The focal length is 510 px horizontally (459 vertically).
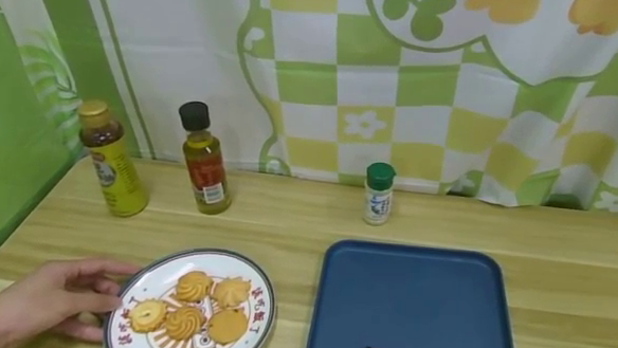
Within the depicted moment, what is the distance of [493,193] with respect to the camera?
2.363 ft

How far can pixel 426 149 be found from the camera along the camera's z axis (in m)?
0.676

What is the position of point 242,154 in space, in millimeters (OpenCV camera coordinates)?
(-98, -34, 783)

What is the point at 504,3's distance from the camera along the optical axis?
0.497 metres

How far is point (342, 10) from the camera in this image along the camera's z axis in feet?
1.743

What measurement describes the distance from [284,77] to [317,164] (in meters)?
0.177

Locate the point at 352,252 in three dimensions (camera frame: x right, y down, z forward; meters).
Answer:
(0.057, 0.108, 0.662)

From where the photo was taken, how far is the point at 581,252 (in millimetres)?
650

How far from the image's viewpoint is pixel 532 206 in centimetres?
72.7

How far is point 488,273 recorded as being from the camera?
24.69 inches

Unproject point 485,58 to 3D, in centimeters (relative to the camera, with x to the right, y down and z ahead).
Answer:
(20.2, -14.5, 55.6)

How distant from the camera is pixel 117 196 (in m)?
0.706

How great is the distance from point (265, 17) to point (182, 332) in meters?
0.392

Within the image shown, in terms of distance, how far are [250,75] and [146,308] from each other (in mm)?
320

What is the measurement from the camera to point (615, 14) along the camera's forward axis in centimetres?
45.9
